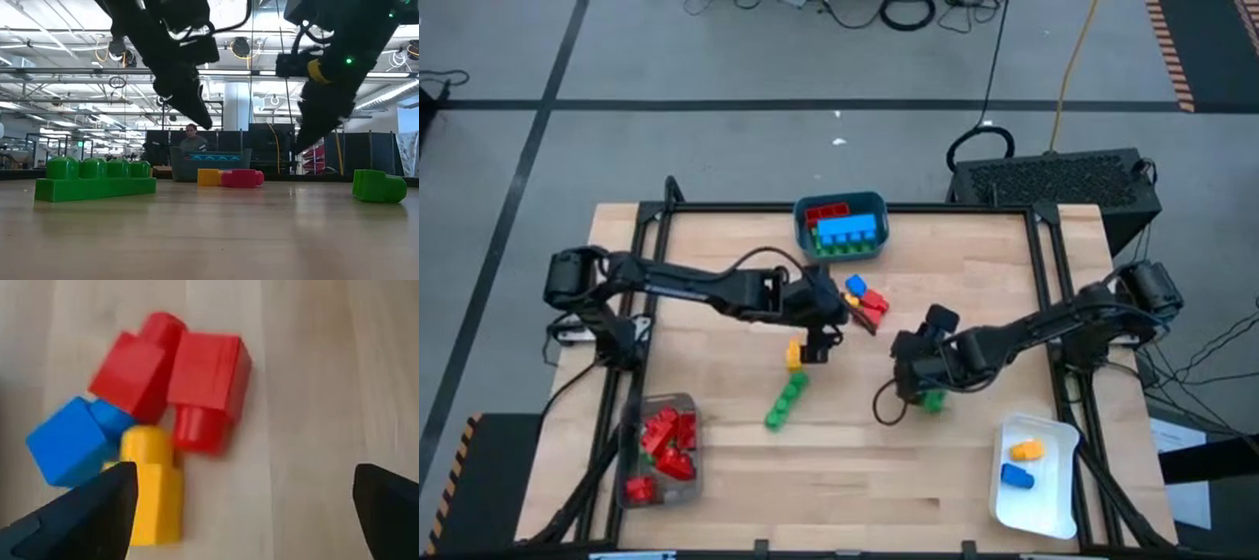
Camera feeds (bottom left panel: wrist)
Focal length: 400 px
With respect to the fingers, the yellow block @ (152, 486) is located on the left.
Only counting the approach direction, the yellow block @ (152, 486) is forward of the fingertip plane by 7 cm.
The TCP, moving up or down in the tool frame to center on the yellow block @ (152, 486), needs to go 4 cm down.
